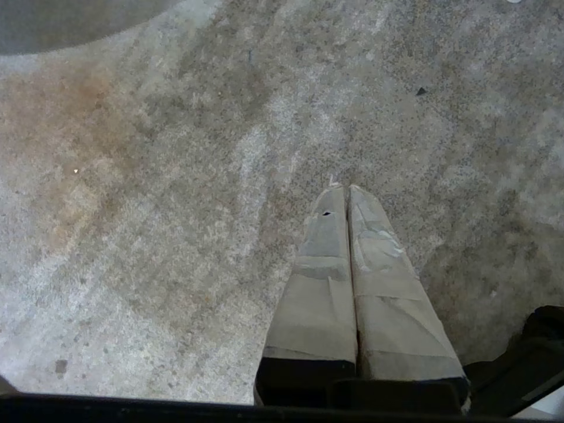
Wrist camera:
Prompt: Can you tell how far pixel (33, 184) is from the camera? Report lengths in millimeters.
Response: Around 601mm.

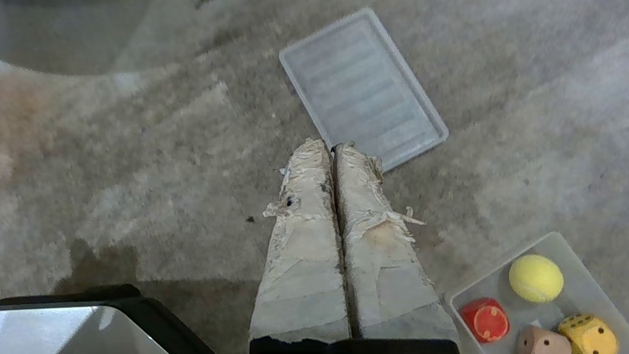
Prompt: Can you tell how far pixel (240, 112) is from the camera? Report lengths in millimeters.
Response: Around 674mm.

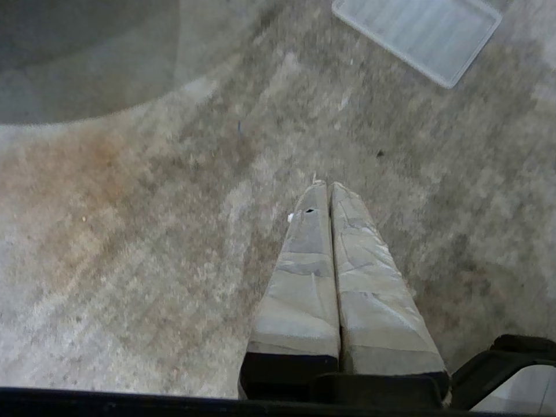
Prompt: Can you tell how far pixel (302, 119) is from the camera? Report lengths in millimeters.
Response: Around 675mm.

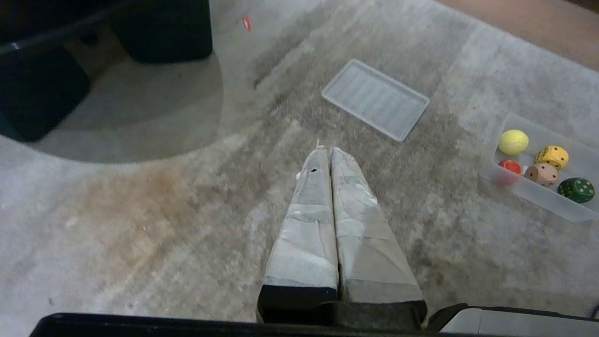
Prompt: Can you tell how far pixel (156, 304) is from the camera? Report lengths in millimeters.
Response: Around 645mm.

